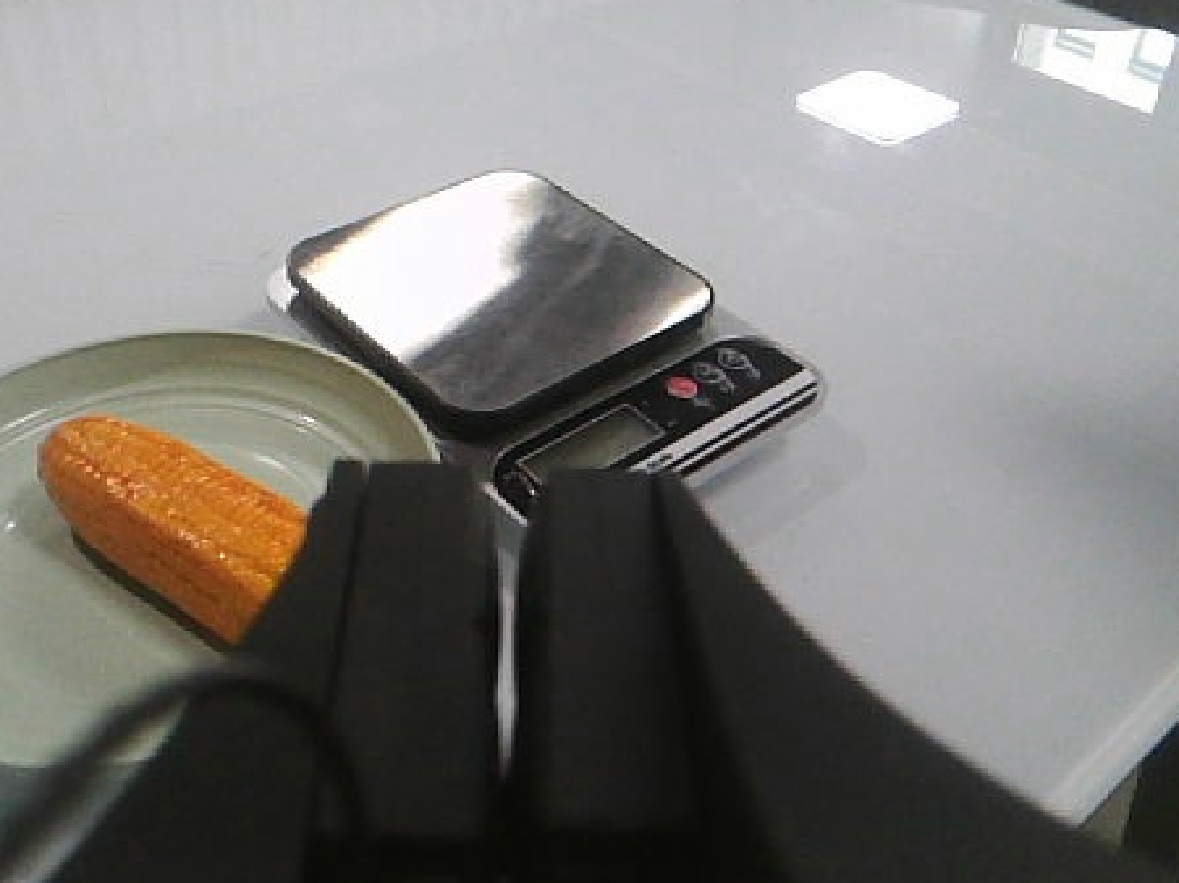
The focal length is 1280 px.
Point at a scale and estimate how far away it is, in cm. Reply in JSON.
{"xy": [554, 344], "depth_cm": 48.9}
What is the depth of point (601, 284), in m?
0.524
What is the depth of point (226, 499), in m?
0.401
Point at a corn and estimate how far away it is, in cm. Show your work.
Pixel: (205, 538)
Edge pixels: (123, 572), (198, 452)
Apparent size = √((198 - 123)² + (572 - 452)²) = 142 px
Physical size ≈ 4.3 cm
Distance from the camera = focal length · physical size / apparent size = 1280 · 4.3 / 142 = 38.8 cm
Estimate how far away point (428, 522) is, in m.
0.103
